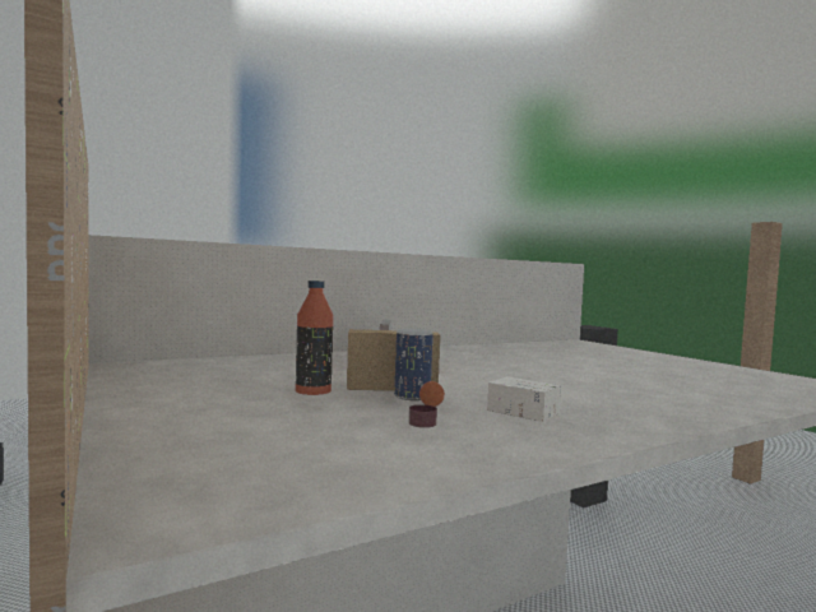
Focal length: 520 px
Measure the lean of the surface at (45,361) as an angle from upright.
approximately 0°
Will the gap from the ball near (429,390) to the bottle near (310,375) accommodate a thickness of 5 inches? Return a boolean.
true
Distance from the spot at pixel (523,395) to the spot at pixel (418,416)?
approximately 7 inches
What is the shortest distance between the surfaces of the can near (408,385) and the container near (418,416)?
approximately 4 inches
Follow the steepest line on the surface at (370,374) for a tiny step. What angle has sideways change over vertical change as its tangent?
approximately 0°
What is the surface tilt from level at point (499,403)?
approximately 90°
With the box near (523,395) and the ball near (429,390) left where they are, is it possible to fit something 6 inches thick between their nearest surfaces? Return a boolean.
false
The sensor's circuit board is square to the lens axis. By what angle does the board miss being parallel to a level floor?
approximately 86°
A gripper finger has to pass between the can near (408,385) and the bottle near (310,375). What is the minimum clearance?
approximately 5 inches
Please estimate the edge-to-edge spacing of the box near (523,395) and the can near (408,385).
approximately 4 inches
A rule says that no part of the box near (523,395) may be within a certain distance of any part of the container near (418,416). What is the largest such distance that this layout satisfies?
approximately 5 inches
